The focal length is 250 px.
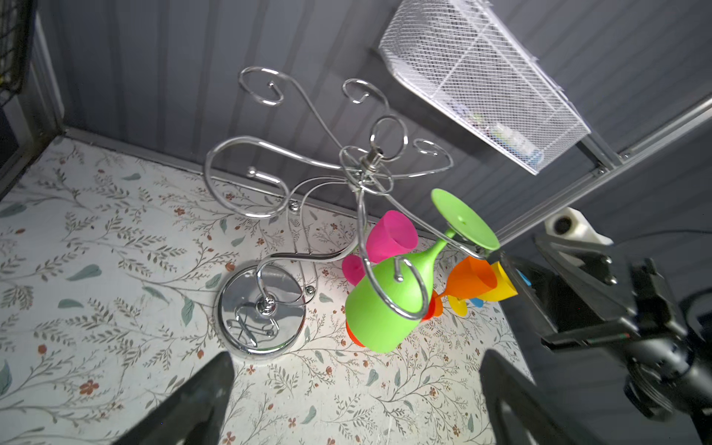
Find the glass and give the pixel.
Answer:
(385, 308)

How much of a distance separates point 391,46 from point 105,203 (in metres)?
0.48

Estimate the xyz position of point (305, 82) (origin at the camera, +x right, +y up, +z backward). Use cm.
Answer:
(-8.9, 23.1, -44.0)

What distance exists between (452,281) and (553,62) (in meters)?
0.45

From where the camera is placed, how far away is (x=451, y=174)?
2.201ft

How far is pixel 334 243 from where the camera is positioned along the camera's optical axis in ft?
1.95

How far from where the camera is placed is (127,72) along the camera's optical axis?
0.39m

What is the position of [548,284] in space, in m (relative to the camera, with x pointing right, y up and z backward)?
(0.201, -0.060, -0.260)

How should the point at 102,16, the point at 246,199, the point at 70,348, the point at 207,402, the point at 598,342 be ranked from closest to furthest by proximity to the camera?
the point at 207,402, the point at 598,342, the point at 70,348, the point at 102,16, the point at 246,199

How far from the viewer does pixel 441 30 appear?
29.5 cm

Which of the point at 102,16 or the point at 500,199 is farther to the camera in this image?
the point at 500,199

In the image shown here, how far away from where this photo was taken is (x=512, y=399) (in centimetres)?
7.5

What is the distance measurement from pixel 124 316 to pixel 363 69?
1.632ft

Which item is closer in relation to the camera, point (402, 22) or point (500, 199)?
point (402, 22)

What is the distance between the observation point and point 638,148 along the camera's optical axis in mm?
662

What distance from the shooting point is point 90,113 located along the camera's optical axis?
0.43 m

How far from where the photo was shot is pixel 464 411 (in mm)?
535

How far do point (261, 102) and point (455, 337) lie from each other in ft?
2.19
